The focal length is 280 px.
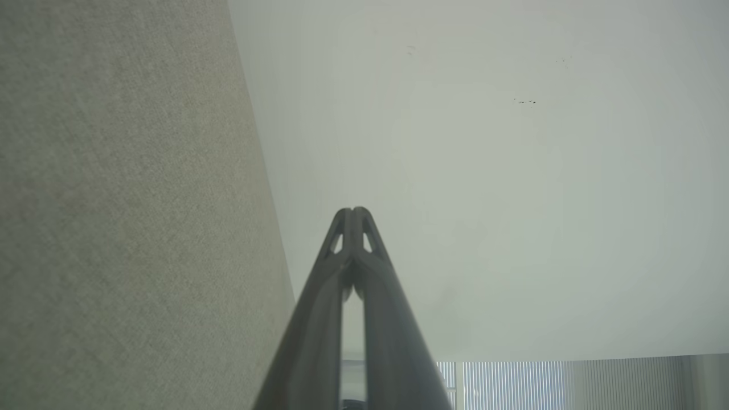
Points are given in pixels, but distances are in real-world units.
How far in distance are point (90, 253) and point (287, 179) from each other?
547 mm

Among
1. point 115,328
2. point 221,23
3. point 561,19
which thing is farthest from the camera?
point 561,19

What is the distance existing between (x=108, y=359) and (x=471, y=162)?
65.8 centimetres

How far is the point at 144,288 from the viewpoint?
0.549ft

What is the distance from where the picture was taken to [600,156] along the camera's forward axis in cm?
63.2

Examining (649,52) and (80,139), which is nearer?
(80,139)

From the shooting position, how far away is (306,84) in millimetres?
549

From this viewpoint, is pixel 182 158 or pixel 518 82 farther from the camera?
pixel 518 82

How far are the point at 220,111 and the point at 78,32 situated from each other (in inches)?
5.11

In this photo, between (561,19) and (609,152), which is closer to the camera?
(561,19)

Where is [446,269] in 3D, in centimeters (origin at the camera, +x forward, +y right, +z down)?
(85.4, 25.5, 22.3)

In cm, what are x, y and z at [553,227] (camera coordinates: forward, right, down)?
(74.8, 51.5, 8.5)

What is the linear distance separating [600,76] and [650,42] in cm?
10.1

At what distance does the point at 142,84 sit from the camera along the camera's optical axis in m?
0.16

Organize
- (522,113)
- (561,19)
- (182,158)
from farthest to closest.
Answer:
1. (522,113)
2. (561,19)
3. (182,158)

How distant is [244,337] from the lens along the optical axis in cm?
29.8

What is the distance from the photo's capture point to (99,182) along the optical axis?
13.7 centimetres

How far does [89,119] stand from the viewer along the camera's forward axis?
0.13 m

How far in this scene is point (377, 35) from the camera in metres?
0.50

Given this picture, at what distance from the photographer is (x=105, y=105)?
0.14 metres

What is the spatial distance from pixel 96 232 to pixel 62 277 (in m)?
0.03

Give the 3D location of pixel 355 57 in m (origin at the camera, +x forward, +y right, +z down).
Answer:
(0.522, -0.014, -0.261)

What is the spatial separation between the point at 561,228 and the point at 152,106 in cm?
89.5
